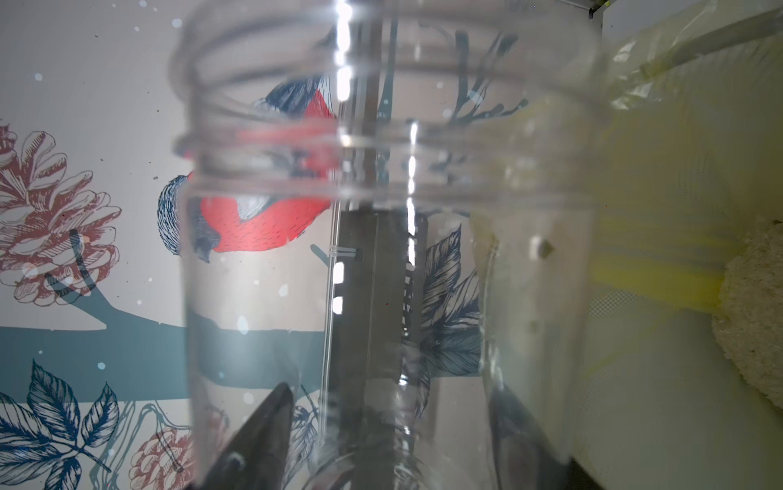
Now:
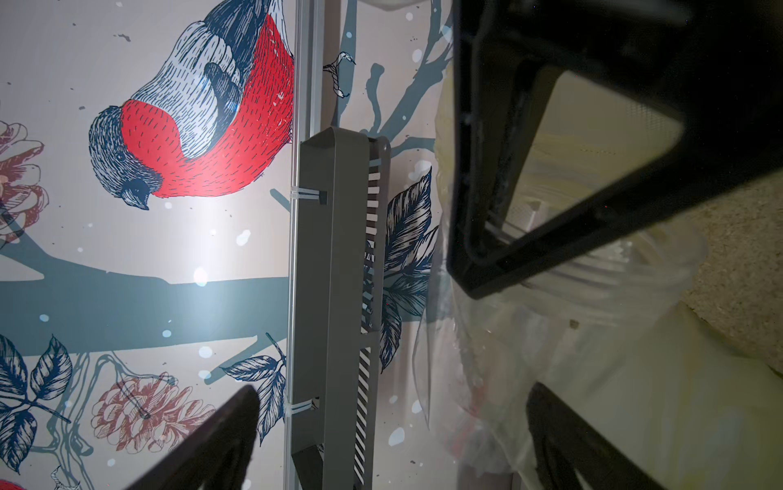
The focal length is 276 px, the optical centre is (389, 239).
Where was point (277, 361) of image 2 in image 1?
[308, 413]
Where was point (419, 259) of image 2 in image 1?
[448, 313]
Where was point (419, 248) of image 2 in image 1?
[448, 302]
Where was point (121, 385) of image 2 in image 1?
[160, 435]
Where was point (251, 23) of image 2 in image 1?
[302, 97]
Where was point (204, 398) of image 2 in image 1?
hidden
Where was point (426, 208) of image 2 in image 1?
[456, 261]
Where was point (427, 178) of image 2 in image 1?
[457, 234]
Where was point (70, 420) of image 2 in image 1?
[110, 470]
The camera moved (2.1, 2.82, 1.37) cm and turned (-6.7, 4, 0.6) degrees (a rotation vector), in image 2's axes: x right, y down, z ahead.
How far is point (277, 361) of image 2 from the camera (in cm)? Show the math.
Same point in image 1: (308, 413)
Lens distortion: small, but non-square pixels can throw off triangulation
Depth ≈ 42.9 cm
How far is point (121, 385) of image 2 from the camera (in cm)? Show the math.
Same point in image 1: (160, 435)
Lens distortion: small, but non-square pixels can throw off triangulation
Depth ≈ 37.4 cm
